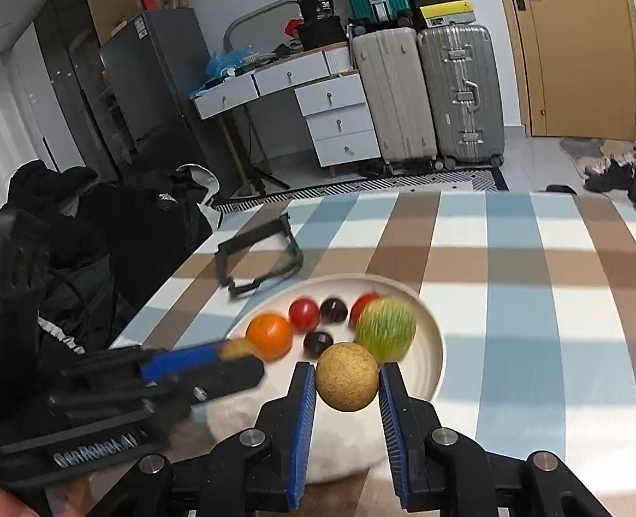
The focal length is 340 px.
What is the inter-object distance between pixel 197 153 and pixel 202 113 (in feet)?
0.915

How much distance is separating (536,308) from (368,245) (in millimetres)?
222

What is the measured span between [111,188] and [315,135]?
4.197 ft

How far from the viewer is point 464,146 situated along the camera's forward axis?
155.0 centimetres

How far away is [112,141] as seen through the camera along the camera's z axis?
2.302 metres

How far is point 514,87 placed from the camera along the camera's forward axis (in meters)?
1.669

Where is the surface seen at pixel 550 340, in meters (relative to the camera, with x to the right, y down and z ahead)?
(0.195, 0.065, 0.226)

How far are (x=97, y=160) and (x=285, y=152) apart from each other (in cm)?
176.0

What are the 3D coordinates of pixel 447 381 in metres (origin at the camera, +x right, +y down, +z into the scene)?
(0.100, 0.095, 0.235)

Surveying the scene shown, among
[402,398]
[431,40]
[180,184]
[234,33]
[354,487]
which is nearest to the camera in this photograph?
[402,398]

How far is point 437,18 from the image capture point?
4.240ft

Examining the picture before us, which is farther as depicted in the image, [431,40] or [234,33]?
[234,33]

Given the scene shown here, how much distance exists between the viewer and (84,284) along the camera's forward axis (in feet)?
2.046

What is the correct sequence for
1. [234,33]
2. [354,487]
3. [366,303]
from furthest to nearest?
[234,33]
[366,303]
[354,487]

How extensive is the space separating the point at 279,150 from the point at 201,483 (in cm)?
243.7

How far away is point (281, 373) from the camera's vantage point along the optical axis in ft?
0.945

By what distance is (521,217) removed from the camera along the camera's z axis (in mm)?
377

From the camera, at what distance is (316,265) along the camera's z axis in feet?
1.391

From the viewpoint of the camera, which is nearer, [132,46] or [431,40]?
[431,40]

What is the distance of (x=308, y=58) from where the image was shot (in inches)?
61.47

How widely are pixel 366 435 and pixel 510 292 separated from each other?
19.2 cm

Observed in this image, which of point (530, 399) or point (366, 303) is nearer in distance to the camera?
point (530, 399)

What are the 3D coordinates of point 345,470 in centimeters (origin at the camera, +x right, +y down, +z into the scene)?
(1.6, 13.6, 18.4)
